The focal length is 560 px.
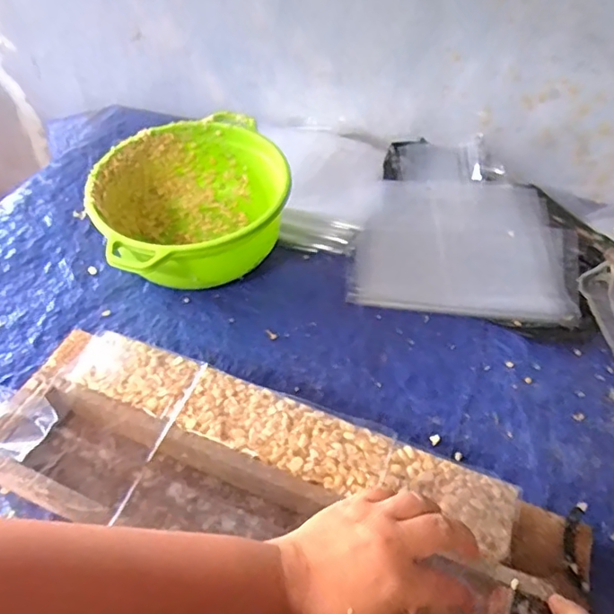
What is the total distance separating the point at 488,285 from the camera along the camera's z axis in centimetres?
60.8

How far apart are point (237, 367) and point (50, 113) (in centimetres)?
78.4

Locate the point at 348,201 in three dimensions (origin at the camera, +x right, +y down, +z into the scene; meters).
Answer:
(0.053, -0.133, 0.707)

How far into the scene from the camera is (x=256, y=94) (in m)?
0.84

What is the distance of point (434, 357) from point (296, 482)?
21.3cm

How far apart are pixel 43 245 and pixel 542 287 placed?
0.57 meters

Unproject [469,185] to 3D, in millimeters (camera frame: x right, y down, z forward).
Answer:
(207, -155, 715)

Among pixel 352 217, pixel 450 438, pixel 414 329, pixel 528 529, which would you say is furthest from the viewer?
pixel 352 217

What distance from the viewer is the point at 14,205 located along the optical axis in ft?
2.29

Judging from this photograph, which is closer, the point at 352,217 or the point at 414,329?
the point at 414,329

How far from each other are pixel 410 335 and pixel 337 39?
1.331 feet

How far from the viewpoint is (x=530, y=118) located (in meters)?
0.71

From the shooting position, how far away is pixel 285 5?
70.8 cm

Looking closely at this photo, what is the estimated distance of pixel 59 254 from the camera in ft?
2.13

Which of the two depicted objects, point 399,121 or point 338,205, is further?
point 399,121

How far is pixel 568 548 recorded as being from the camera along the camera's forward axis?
427mm

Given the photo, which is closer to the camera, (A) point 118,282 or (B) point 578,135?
(A) point 118,282

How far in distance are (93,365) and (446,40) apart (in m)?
0.55

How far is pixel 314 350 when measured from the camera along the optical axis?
56.2 centimetres

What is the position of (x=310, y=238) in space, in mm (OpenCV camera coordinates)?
(4, -81, 663)

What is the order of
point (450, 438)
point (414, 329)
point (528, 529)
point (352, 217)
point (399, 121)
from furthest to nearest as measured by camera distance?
point (399, 121)
point (352, 217)
point (414, 329)
point (450, 438)
point (528, 529)

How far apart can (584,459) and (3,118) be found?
119.9 cm

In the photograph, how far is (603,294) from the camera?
607 mm
